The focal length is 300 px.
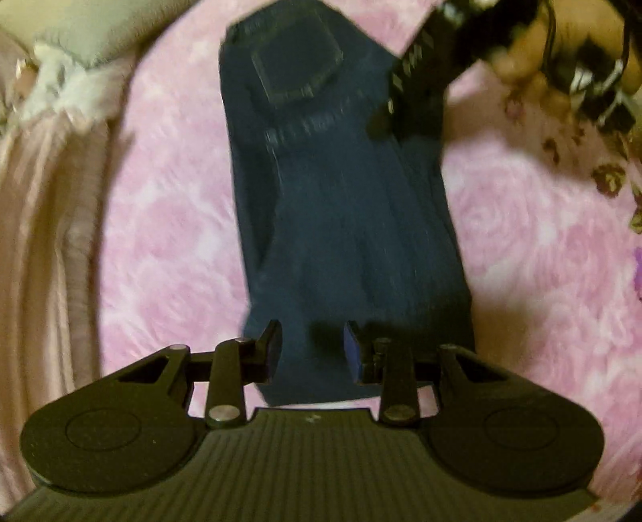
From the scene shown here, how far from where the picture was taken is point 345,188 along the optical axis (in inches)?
10.59

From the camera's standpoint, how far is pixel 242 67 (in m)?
0.35

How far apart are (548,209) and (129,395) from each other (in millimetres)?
324

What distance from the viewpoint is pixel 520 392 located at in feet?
0.20

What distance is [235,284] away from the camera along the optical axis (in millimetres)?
307

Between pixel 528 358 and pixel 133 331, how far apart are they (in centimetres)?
45.2

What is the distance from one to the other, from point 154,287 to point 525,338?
1.351 ft

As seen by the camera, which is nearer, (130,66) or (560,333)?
(560,333)

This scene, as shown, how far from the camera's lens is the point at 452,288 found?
0.23 metres

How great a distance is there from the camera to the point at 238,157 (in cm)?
29.5

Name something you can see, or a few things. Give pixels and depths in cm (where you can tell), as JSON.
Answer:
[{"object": "pink rose-patterned bedspread", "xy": [169, 224], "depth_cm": 36.1}, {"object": "grey pillow", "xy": [68, 28]}]

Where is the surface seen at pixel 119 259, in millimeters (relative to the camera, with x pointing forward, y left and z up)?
(381, 296, 0)

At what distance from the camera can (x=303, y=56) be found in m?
0.33

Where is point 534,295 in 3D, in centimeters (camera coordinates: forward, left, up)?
(21.0, -19.1, -3.1)

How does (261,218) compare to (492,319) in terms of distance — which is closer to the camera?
(492,319)

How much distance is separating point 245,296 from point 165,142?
0.989 feet

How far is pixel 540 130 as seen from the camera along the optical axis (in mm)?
235
